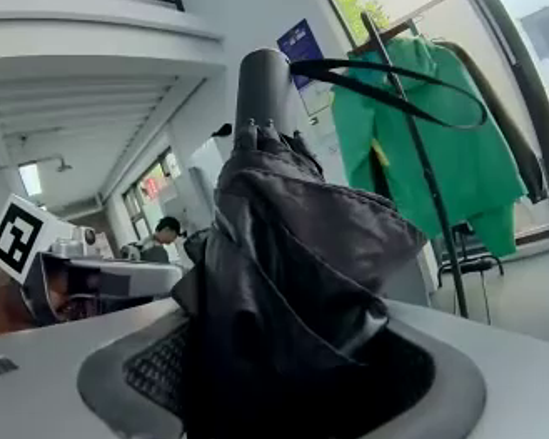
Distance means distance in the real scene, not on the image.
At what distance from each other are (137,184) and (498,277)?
5.44 meters

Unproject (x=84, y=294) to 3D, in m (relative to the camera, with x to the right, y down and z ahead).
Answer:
(-0.176, 0.076, 0.206)

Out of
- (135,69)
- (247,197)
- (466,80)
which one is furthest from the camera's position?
(135,69)

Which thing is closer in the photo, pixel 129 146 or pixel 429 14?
pixel 429 14

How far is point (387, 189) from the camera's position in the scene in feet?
2.65

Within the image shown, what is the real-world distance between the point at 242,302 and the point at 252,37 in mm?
2351

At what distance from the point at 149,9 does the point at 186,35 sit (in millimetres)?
411

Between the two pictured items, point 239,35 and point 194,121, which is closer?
point 239,35

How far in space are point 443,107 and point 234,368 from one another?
2.830 feet

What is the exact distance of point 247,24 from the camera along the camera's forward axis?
5.849 ft

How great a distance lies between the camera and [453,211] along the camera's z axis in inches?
27.86

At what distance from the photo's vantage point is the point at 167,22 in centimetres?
160.4

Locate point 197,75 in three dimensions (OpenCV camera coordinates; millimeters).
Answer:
(-772, -1385, 2159)

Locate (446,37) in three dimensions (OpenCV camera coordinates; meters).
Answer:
(1.223, -1.229, 1.258)

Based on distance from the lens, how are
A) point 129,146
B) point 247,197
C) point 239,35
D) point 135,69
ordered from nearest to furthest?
1. point 247,197
2. point 135,69
3. point 239,35
4. point 129,146

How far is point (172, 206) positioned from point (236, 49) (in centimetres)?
171.2

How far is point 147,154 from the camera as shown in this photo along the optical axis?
3857 mm

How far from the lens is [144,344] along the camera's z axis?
0.07 metres

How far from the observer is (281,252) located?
3.47 inches

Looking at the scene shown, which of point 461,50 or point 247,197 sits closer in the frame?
point 247,197

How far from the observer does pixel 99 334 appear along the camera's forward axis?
0.226 feet

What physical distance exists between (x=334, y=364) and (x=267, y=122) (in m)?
0.11

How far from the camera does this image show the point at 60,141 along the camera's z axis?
2.63 metres
